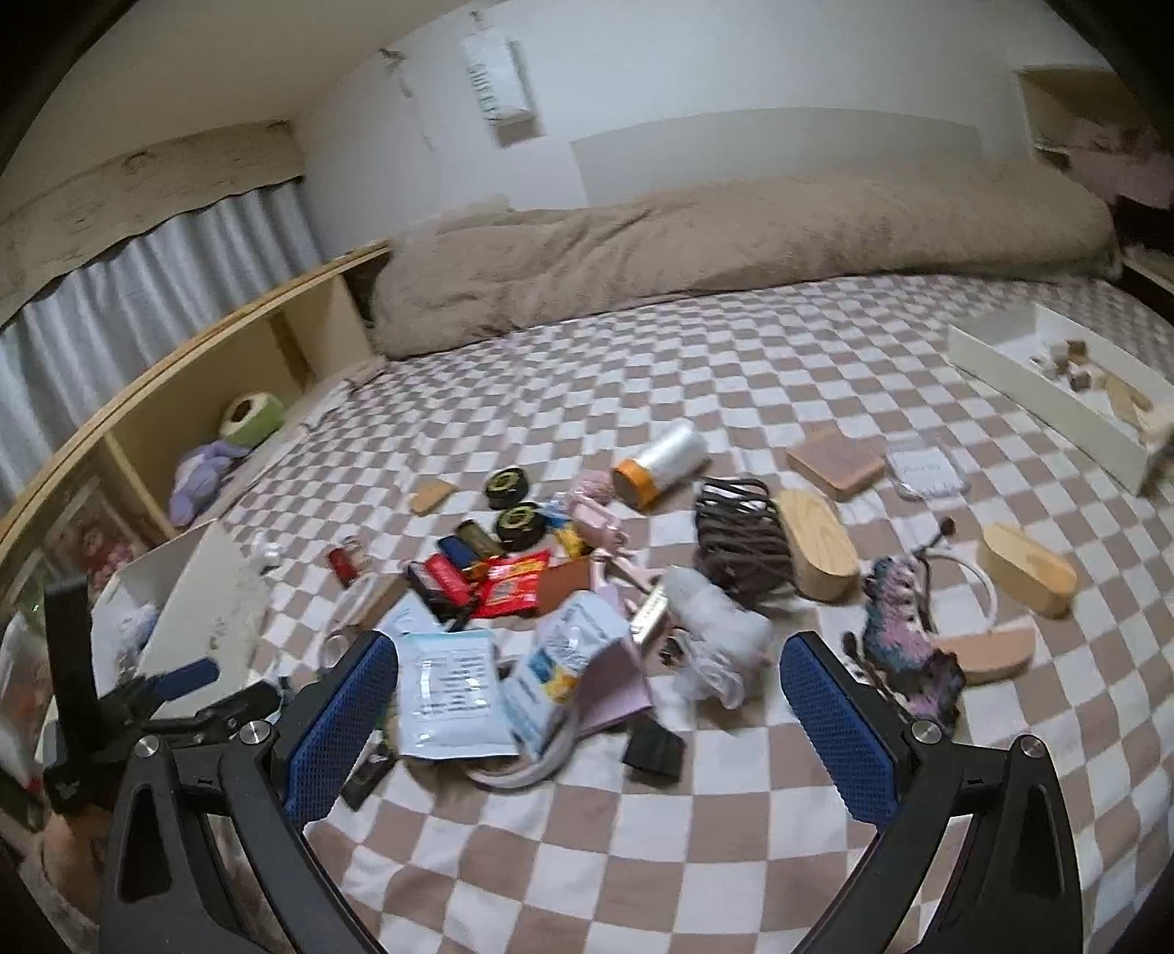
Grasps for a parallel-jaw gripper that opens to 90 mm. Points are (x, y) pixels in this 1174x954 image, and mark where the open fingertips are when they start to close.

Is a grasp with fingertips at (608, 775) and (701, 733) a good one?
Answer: Yes

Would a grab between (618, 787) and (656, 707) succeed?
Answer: No

